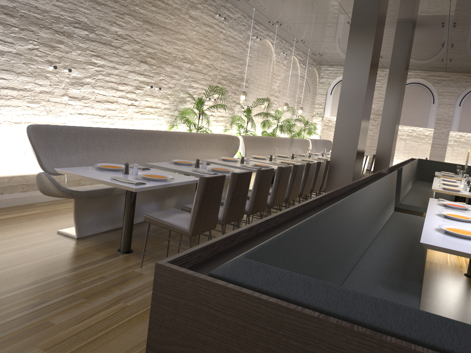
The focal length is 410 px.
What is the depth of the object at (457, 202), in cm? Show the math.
Edges: (438, 199), (465, 204)
Real size: about 31.8 cm
Size in pixels = sqrt((465 - 438)^2 + (204 - 199)^2) = 27 px
Distance from the camera = focal length * real size / size in pixels = 410 * 31.8 / 27 = 482.9 cm
